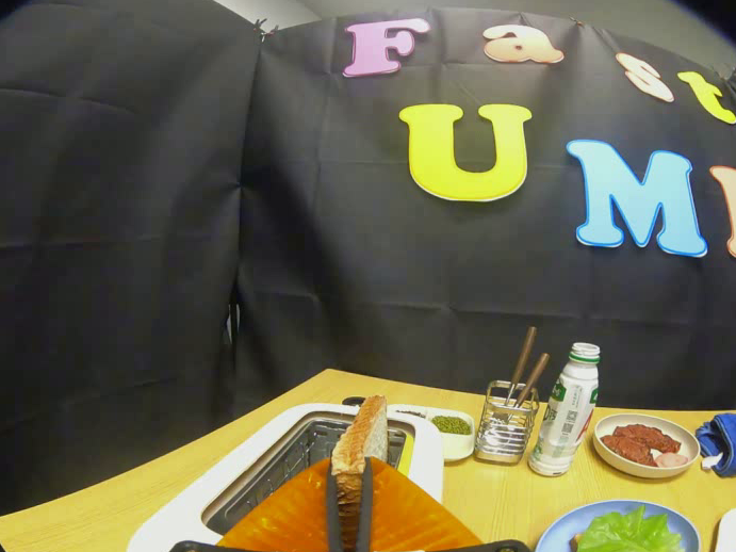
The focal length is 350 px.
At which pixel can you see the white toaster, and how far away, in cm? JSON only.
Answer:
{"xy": [168, 530], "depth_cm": 8.8}

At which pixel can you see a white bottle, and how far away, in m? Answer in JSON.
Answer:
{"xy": [569, 410], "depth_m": 0.344}

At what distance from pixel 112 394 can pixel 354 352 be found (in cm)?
59.6

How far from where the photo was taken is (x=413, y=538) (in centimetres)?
6.7

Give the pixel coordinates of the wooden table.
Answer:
(83, 545)

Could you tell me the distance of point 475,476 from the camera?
14.40 inches

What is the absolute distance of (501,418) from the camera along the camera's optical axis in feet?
1.327

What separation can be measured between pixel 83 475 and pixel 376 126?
1.229 metres

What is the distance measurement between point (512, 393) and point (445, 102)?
0.798m

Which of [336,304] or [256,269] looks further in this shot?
[256,269]

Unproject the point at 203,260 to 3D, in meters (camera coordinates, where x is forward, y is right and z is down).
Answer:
(0.829, -0.418, -0.057)

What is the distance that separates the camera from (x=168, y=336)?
2.406 ft

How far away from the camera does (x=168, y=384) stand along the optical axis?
72.2 cm

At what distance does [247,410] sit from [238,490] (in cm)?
91.1

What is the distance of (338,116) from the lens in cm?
87.2

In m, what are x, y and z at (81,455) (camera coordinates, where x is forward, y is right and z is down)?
(0.471, -0.640, 0.426)

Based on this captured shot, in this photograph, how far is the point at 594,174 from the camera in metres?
0.659

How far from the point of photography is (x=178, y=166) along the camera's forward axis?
73.5 centimetres

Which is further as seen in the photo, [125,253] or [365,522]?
[125,253]

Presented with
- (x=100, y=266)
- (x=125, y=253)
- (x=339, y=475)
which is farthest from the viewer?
(x=125, y=253)
